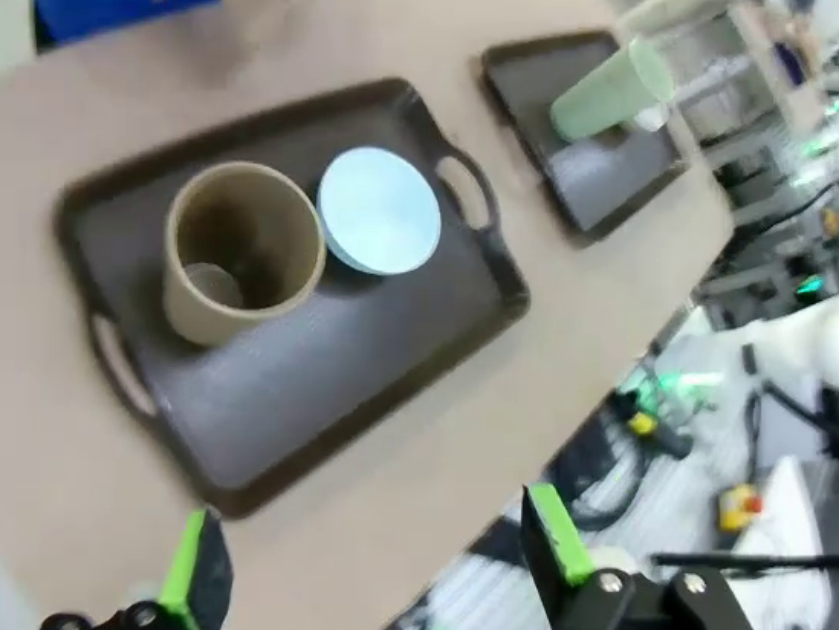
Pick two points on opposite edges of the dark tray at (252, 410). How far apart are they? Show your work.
Real size ≈ 28.7 cm
Opposite edges: (196, 137), (390, 410)
Size in the image = √((390 - 196)² + (410 - 137)²) = 335 px
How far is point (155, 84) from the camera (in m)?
0.432
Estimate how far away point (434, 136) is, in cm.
56.6
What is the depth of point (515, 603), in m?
0.687
